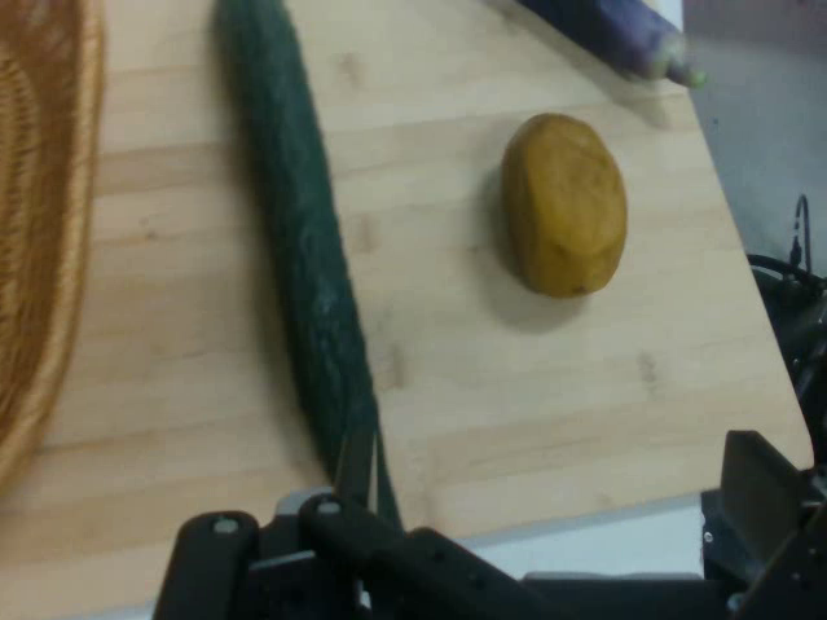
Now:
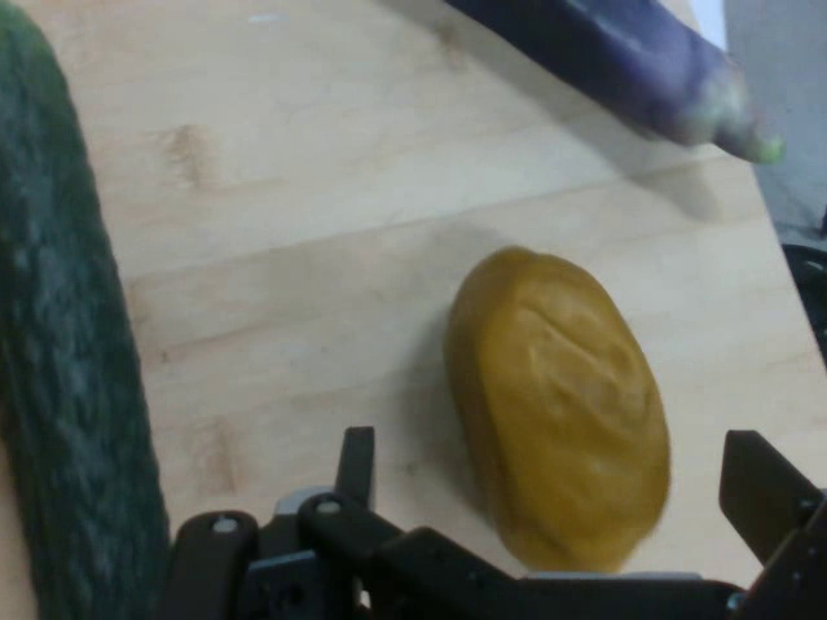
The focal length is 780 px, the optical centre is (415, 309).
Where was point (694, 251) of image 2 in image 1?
[654, 146]
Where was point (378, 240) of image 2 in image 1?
[461, 124]
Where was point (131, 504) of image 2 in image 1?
[332, 218]
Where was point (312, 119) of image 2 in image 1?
[424, 54]
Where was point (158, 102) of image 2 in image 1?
[334, 38]
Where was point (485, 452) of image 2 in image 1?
[525, 213]
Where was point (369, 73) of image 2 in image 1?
[459, 31]
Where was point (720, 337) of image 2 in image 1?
[668, 195]
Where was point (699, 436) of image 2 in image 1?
[652, 249]
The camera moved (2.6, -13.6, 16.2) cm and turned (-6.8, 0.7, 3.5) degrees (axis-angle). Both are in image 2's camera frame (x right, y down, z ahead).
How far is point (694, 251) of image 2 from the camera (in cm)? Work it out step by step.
Match in image 1: (654, 146)
Lens distortion: small
With the camera's turn undone = (654, 146) rotated by (6.8, -0.7, -3.5) degrees = (638, 33)
Disparity in y = 33 - 251 = -218 px
Pixels from centre = 33 - 309 = -276 px
Depth = (focal length · move down - pixels from centre · move ahead) / disparity = (780 · (-13.6) - (-276) · 16.2) / (-218) = (-10608 - (-4471.2)) / (-218) = -6136.8 / (-218) = 28.2 cm
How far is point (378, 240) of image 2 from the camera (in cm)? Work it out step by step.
Match in image 1: (461, 124)
Lens distortion: small
With the camera's turn undone = (461, 124) rotated by (6.8, -0.7, -3.5) degrees = (438, 21)
Disparity in y = 21 - 240 = -219 px
Pixels from centre = 21 - 309 = -288 px
Depth = (focal length · move down - pixels from centre · move ahead) / disparity = (780 · (-13.6) - (-288) · 16.2) / (-219) = (-10608 - (-4665.6)) / (-219) = -5942.4 / (-219) = 27.1 cm
